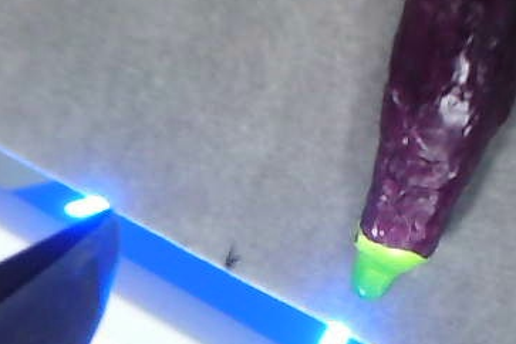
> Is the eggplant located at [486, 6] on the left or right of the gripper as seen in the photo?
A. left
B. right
B. right
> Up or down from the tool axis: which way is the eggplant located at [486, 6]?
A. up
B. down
A. up
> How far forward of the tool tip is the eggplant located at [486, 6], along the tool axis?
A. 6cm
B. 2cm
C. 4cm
C. 4cm
